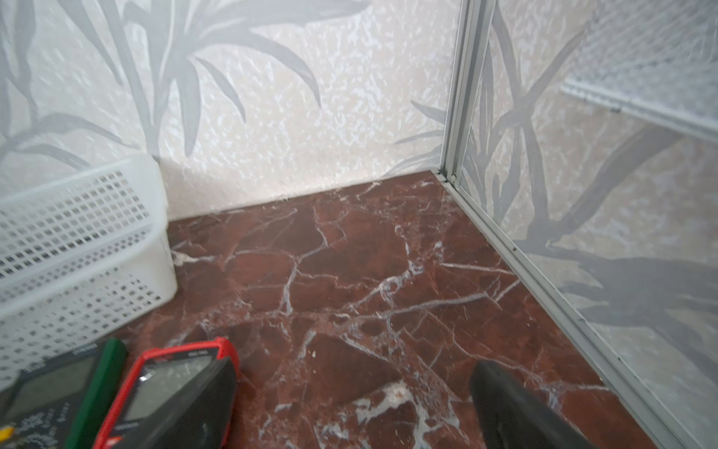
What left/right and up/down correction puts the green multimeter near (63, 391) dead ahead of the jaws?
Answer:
left 267 millimeters, down 144 millimeters
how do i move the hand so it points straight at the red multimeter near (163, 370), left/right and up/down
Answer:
left 162 millimeters, down 112 millimeters
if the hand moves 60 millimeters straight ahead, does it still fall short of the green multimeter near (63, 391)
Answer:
yes
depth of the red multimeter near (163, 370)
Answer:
216 millimeters
